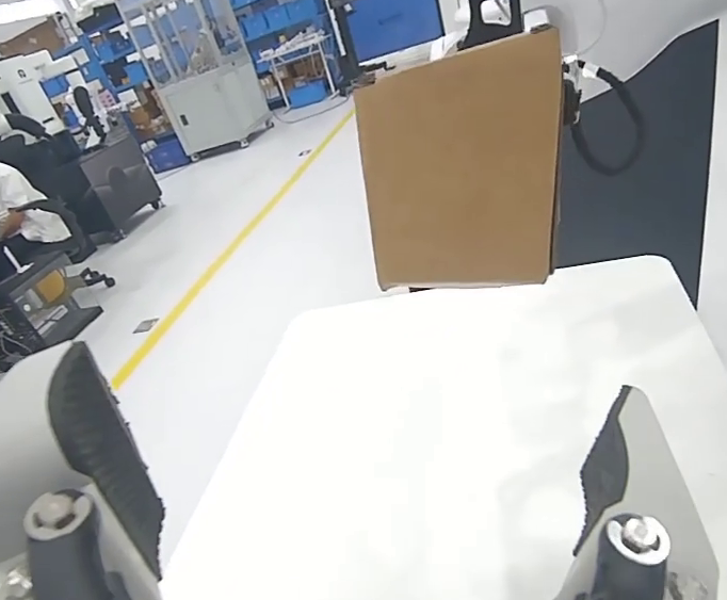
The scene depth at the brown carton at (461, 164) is 21 centimeters.
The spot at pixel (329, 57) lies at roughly 622 centimeters from the camera.
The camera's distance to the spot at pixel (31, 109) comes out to 412 centimeters.
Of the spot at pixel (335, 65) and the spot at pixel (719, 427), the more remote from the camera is the spot at pixel (335, 65).
